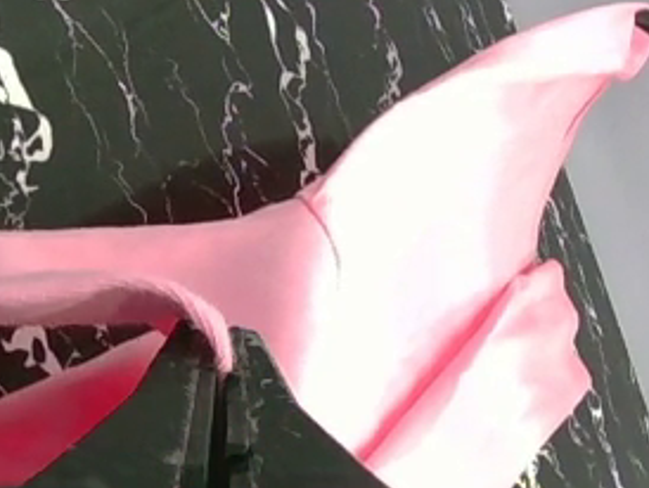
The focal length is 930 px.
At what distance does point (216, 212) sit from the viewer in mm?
432

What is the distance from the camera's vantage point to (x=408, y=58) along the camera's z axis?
63.5 cm

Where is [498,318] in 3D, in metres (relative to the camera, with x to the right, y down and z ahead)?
(0.111, 0.048, 0.608)

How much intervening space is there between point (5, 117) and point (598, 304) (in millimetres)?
608

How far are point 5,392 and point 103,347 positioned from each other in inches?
1.92

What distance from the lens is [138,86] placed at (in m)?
0.407

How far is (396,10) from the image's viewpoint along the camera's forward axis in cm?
64.0

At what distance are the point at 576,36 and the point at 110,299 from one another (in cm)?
46.8

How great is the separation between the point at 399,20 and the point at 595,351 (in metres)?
0.331

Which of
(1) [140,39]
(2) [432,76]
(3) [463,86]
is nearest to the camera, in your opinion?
(1) [140,39]

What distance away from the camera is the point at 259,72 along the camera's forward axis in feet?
1.598

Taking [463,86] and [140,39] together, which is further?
[463,86]

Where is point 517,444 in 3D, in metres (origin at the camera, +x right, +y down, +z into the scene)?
(0.122, 0.128, 0.605)

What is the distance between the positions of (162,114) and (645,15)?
1.126 ft

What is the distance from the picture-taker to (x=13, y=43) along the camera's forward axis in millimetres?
353

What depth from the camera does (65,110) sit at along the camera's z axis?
36.7 centimetres

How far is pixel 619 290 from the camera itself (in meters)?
0.882

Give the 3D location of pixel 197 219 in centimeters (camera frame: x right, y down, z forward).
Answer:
(-5.8, -1.1, 42.0)

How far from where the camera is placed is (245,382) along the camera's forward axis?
0.382 ft

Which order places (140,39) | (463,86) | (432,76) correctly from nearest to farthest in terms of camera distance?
(140,39), (463,86), (432,76)

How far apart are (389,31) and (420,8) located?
0.213 feet
